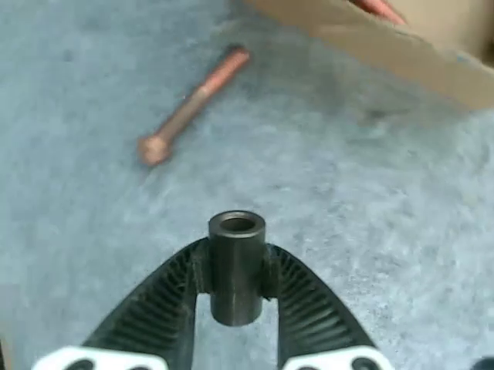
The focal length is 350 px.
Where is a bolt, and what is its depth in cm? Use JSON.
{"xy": [193, 104], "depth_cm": 18.1}
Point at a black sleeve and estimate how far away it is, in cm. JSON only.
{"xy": [235, 270], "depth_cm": 11.0}
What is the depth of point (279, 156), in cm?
18.9
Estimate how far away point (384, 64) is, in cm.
17.5
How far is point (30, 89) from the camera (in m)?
0.192
